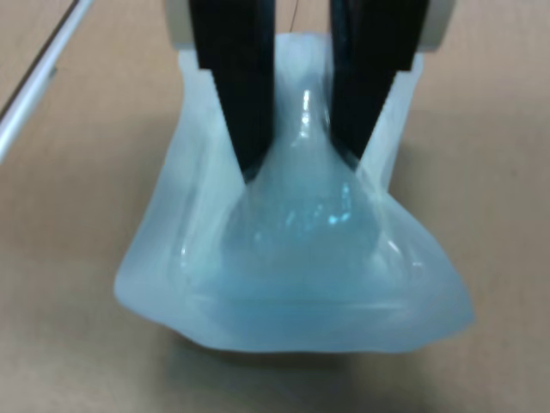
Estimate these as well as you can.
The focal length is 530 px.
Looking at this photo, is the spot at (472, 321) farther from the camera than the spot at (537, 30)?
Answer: No.
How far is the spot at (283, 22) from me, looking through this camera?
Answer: It's about 19.6 cm away.
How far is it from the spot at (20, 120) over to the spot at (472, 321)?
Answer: That's roughly 14.0 cm.
